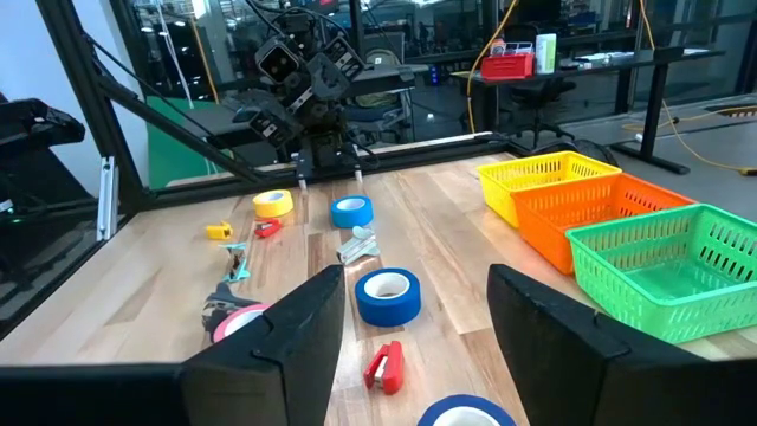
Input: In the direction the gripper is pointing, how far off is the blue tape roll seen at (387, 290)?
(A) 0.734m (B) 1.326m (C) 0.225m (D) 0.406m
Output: (C) 0.225m
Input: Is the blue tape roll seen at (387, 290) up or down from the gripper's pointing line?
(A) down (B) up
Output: (A) down
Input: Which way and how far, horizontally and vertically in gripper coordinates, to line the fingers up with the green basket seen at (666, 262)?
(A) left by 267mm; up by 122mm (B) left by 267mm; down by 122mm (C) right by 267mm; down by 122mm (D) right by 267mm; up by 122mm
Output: (C) right by 267mm; down by 122mm
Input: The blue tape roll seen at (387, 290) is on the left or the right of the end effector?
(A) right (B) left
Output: (B) left
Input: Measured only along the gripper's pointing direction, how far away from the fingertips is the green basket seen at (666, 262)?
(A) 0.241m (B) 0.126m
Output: (A) 0.241m
